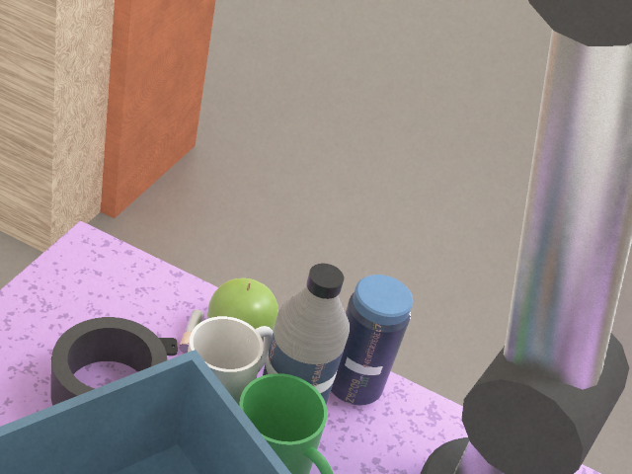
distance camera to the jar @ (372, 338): 88.9 cm.
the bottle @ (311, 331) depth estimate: 82.0 cm.
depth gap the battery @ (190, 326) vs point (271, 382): 12.9 cm.
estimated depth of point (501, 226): 242.0 cm.
